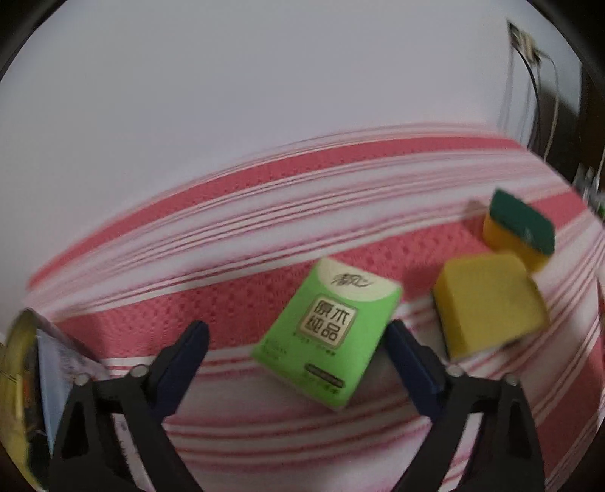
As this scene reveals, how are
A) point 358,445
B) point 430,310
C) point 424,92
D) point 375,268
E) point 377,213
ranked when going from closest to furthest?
point 358,445 < point 430,310 < point 375,268 < point 377,213 < point 424,92

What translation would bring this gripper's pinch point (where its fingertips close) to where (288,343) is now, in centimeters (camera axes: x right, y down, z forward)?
(-0.4, 0.7, -2.4)

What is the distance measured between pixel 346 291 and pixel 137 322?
0.170 metres

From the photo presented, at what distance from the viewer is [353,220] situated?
18.9 cm

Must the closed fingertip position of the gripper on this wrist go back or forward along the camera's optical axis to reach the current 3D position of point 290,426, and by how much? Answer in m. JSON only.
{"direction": "back", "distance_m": 0.032}

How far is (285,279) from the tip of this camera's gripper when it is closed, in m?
0.038

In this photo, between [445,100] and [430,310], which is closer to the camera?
[430,310]

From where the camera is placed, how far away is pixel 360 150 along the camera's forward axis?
0.273m

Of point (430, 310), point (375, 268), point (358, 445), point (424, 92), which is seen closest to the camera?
point (358, 445)

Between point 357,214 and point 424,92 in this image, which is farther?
point 424,92

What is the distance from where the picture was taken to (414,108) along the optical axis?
30.9 centimetres

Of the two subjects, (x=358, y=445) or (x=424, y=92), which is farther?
(x=424, y=92)

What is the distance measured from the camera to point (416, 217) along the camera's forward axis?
0.179 meters

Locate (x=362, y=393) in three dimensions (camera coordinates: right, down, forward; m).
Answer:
(0.035, 0.071, 0.104)

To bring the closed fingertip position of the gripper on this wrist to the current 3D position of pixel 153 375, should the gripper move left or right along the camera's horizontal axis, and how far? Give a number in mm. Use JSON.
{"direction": "left", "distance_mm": 53}

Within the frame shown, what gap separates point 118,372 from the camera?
0.127m

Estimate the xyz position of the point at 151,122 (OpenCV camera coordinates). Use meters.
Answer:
(-0.214, -0.199, 0.248)

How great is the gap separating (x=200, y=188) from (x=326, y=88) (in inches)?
9.27

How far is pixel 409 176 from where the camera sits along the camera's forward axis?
0.219 meters

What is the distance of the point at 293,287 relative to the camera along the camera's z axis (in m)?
0.156

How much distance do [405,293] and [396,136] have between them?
0.893 ft

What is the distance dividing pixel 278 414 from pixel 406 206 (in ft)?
0.626

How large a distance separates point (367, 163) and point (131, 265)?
11.56 inches

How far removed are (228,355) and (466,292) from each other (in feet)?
0.469

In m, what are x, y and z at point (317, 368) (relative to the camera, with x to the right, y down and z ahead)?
(0.009, 0.050, 0.097)

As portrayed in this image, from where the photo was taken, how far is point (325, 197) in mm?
216

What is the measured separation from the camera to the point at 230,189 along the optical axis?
263mm
